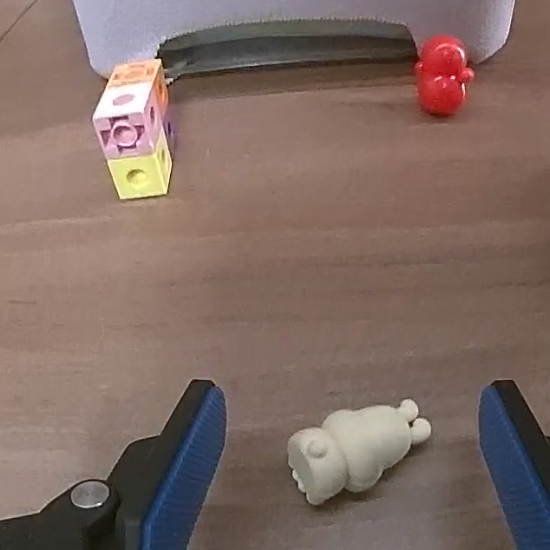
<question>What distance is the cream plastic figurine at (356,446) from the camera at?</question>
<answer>11.7 cm</answer>
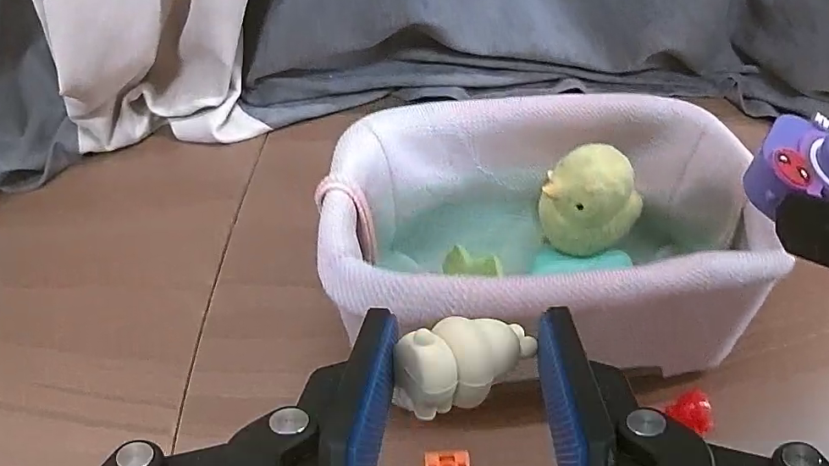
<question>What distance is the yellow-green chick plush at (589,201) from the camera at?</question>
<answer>27.1 cm</answer>
